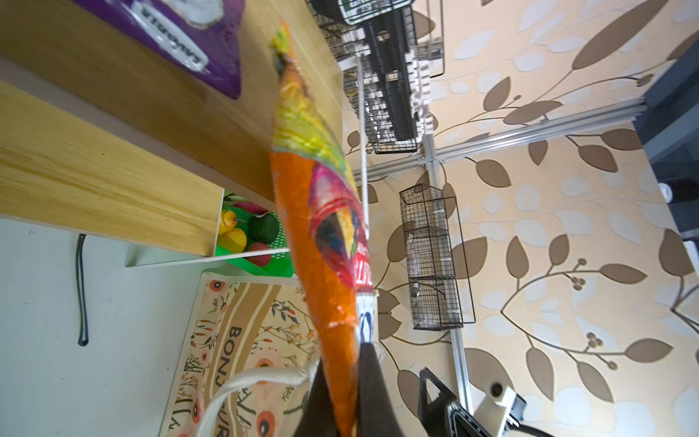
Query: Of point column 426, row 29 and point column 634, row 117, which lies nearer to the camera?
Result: point column 426, row 29
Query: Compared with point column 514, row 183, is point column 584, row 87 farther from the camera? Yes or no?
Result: No.
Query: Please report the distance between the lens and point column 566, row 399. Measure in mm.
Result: 587
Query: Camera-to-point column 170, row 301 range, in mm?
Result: 393
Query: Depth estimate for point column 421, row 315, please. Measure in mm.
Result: 613
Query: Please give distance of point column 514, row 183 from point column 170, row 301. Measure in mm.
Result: 888
